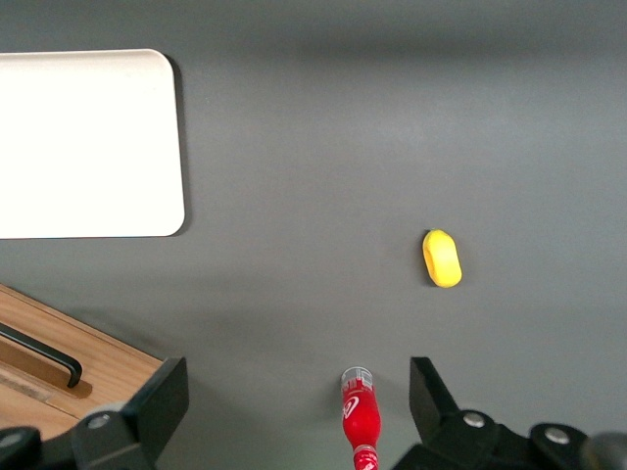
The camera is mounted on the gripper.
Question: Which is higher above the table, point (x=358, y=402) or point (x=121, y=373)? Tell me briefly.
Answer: It's point (x=358, y=402).

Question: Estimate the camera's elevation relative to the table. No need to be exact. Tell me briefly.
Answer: The camera is at 57 centimetres.

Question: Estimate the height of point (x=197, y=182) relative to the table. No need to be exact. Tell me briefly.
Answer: It's 0 centimetres up.

